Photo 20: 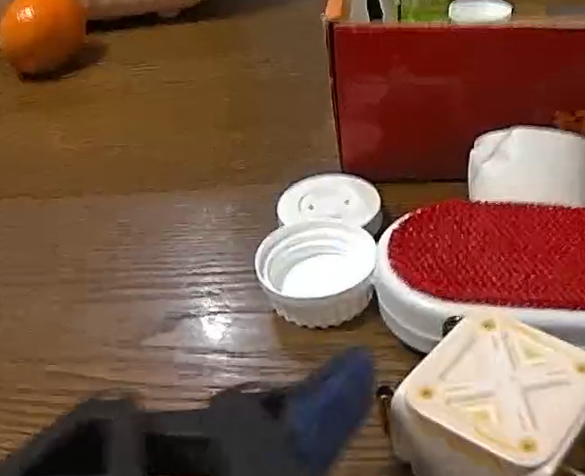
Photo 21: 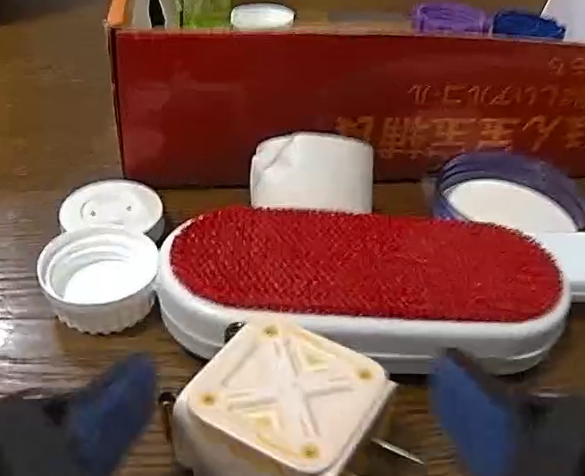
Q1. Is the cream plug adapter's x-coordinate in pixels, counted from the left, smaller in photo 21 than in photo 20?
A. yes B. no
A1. A

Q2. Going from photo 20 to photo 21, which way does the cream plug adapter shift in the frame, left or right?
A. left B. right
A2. A

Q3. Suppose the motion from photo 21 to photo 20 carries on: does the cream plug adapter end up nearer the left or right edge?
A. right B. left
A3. A

